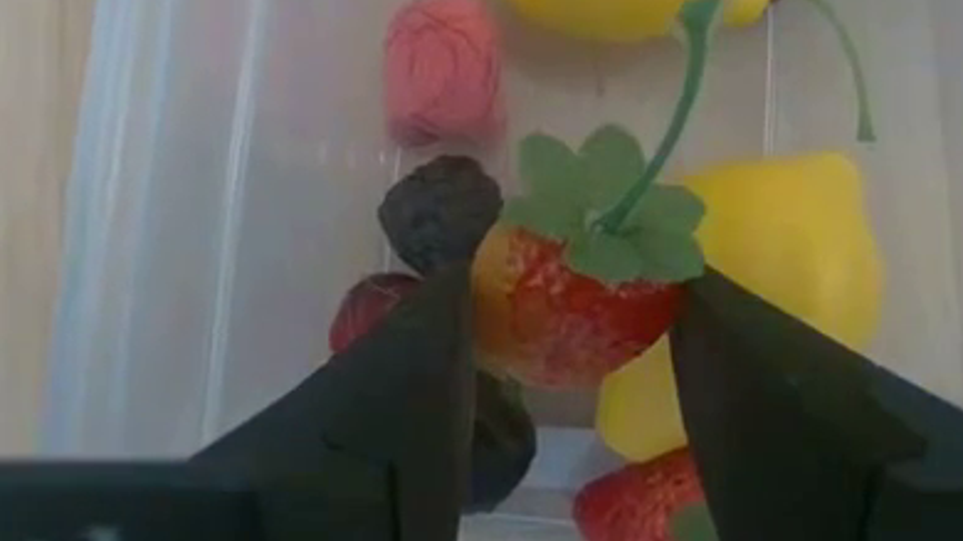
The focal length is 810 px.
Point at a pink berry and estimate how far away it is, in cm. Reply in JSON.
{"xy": [443, 67], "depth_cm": 14.5}
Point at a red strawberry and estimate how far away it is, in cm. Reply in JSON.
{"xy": [549, 310], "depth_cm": 9.9}
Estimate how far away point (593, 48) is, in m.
0.177
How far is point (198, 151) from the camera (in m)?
0.173
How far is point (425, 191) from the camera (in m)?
0.145
